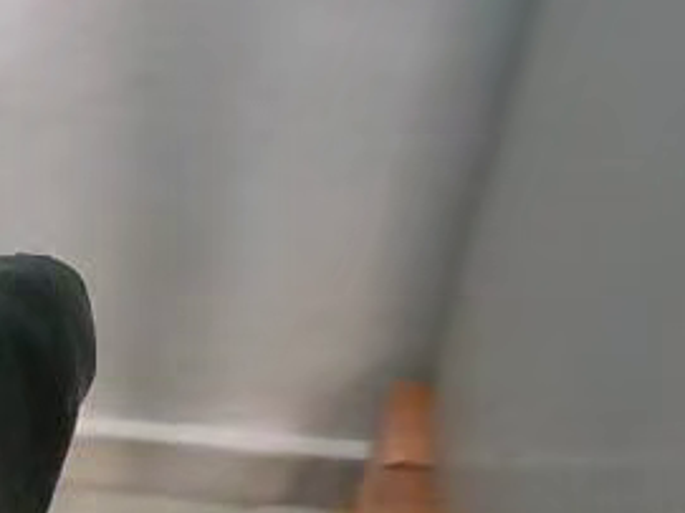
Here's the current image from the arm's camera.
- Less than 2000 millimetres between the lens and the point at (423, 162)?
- yes
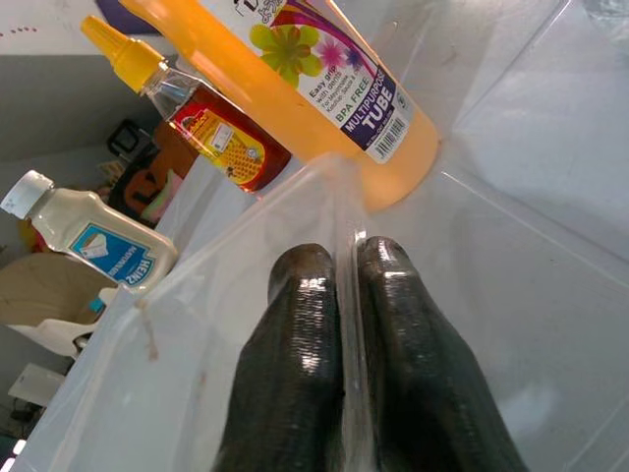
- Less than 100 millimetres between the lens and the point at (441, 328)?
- yes
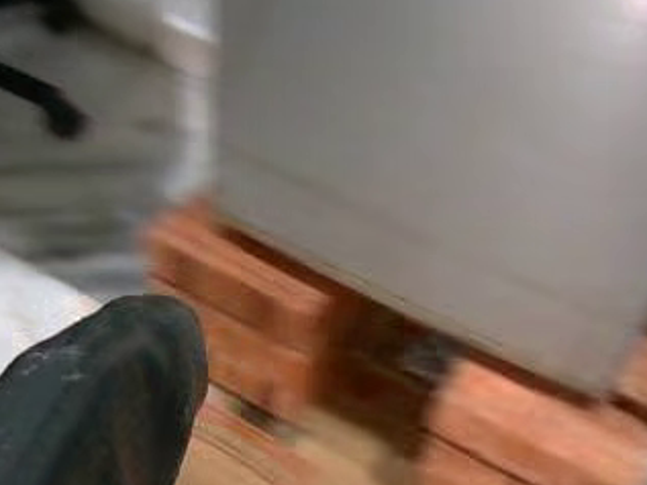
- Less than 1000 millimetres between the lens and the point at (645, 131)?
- yes
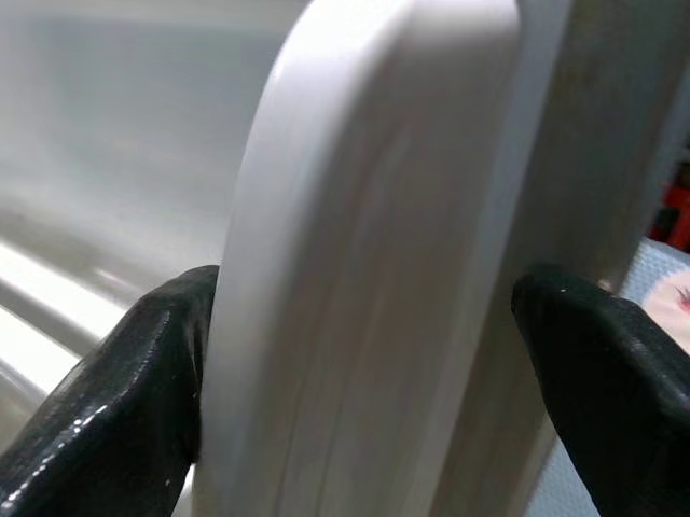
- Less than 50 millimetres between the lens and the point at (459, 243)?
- no
